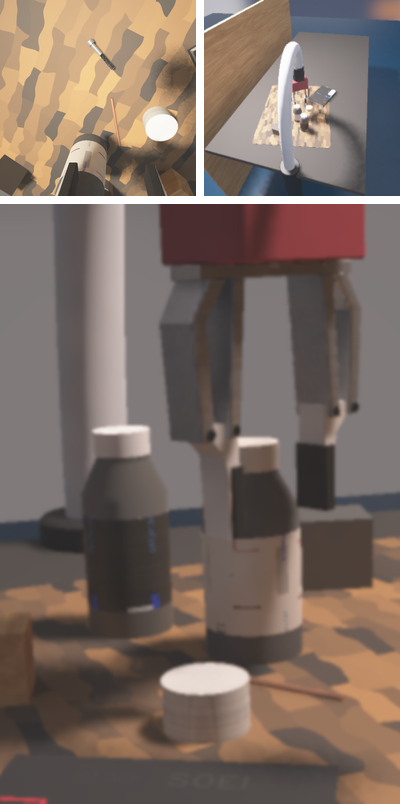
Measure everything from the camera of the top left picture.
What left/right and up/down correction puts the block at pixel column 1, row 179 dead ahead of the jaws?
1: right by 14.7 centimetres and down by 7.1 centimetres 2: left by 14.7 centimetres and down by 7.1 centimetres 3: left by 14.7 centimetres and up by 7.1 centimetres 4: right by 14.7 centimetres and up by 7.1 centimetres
2
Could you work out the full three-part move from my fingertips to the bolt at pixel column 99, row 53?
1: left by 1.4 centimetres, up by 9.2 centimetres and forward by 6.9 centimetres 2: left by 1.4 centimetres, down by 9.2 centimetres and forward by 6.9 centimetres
1
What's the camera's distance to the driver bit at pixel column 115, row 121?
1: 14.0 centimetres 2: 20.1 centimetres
2
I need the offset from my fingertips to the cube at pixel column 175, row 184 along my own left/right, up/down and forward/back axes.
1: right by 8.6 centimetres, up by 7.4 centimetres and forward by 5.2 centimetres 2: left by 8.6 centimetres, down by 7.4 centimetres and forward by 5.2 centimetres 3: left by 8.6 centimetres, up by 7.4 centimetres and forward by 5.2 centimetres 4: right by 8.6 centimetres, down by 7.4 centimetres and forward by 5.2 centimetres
4
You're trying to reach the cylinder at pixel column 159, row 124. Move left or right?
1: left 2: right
2
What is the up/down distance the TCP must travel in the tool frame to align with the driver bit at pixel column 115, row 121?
up by 0.7 centimetres
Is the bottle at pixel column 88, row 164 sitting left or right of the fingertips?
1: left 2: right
1
